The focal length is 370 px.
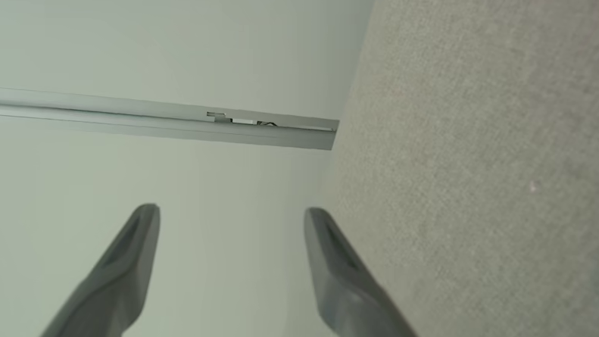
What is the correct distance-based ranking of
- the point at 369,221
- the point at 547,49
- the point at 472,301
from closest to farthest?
the point at 547,49 → the point at 472,301 → the point at 369,221

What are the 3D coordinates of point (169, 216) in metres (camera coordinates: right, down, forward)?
(-0.280, 0.103, 0.762)

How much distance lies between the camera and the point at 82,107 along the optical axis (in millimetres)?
630

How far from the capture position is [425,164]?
23.6 centimetres

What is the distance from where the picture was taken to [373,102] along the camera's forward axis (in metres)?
0.326

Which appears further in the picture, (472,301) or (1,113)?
(1,113)

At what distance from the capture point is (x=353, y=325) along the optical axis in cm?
7.6

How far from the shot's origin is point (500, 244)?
0.581 ft

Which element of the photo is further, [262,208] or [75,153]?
[262,208]

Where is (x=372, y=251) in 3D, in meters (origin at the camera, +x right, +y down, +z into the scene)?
(0.053, 0.062, 0.287)

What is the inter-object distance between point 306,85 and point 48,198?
1.865 ft

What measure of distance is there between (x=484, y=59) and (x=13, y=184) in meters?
0.822

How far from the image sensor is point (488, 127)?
19.3cm

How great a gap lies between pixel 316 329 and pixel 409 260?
0.622 ft

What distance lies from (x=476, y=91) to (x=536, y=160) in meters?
0.052

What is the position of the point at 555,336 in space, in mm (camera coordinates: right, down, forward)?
(96, 64, 149)

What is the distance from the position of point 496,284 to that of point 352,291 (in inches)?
4.99

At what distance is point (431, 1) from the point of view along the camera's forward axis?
0.255 m

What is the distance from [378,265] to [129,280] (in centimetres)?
22.5

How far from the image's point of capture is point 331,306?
0.085m

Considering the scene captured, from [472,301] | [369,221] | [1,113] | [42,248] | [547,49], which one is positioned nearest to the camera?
[547,49]

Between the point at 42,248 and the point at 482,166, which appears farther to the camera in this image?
the point at 42,248

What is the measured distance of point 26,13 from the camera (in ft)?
1.750
